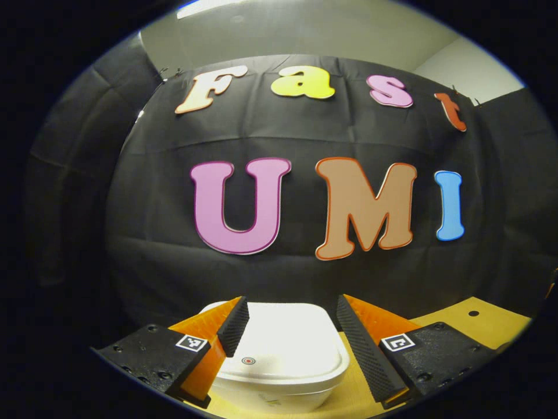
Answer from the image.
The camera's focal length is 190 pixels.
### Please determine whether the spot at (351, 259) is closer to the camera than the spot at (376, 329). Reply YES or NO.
NO.

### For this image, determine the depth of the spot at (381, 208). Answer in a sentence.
Its depth is about 44.5 cm.

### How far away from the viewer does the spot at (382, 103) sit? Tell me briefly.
Around 46.7 cm.

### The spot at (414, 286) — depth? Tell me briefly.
Depth: 44.0 cm.

